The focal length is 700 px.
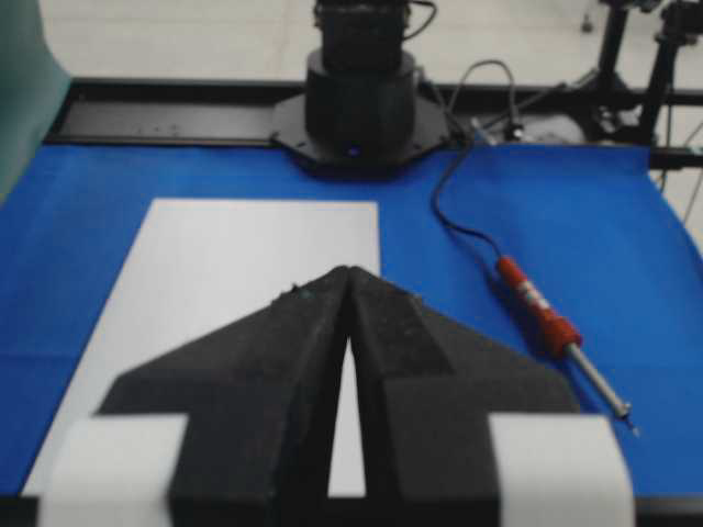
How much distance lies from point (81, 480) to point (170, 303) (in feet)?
1.570

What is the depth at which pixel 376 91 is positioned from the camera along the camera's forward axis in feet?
2.234

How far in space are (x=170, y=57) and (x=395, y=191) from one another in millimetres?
789

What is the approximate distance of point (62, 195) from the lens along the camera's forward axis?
2.218ft

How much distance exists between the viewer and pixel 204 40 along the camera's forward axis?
1398mm

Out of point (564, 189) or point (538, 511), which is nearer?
point (538, 511)

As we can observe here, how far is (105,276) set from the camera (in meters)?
0.566

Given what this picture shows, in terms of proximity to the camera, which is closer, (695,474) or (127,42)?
(695,474)

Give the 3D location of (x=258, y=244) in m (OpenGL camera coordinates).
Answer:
(-0.069, 0.013, -0.603)

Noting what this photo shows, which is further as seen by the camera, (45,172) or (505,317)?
(45,172)

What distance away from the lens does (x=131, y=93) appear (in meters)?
0.870

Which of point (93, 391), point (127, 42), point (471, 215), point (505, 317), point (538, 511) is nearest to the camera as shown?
point (538, 511)

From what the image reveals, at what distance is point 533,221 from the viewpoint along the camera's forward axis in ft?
2.128

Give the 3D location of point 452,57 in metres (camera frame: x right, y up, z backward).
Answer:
(0.204, 0.364, -1.259)

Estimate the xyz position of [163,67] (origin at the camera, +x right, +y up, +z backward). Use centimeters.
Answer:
(-32.0, 34.9, -127.0)

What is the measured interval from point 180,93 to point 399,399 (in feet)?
2.786

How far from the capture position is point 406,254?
597 mm

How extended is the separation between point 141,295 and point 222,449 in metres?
0.494

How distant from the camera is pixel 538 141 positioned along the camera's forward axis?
2.504 feet

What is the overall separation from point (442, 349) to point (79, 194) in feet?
2.125

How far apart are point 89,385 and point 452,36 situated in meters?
1.104

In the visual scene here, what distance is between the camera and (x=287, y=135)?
74.5cm

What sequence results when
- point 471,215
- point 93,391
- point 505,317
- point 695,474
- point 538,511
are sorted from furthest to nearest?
point 471,215 > point 505,317 > point 93,391 > point 695,474 > point 538,511
